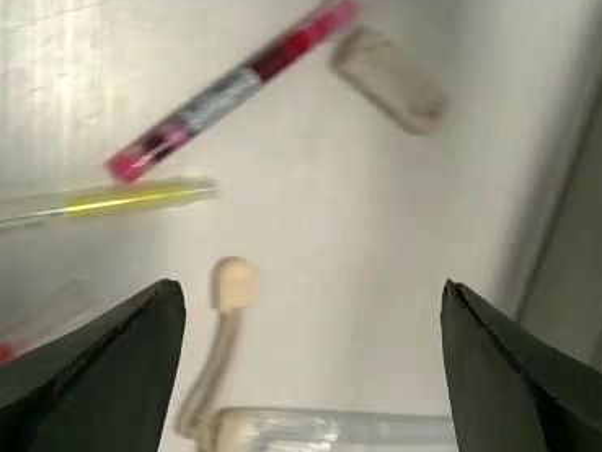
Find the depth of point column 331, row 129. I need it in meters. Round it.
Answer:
0.26 m
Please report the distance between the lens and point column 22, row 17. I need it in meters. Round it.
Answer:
0.20 m
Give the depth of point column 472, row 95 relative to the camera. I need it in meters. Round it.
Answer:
0.30 m
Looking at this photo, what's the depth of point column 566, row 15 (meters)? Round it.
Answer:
0.33 m
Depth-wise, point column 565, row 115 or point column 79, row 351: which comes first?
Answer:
Point column 79, row 351
